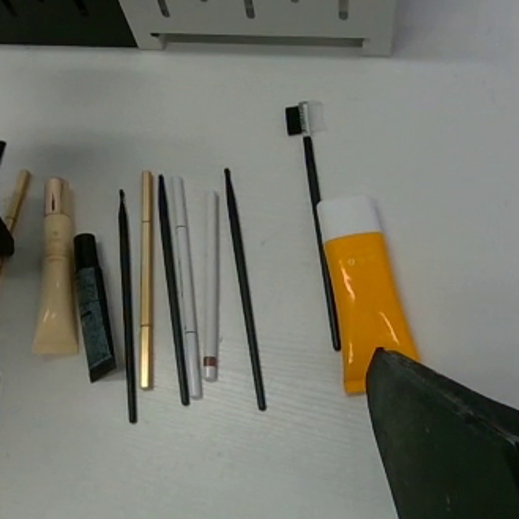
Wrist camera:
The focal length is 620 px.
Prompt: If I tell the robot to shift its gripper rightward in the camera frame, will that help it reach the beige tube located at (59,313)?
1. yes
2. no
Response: 2.

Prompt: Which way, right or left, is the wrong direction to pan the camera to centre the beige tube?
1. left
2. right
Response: 2.

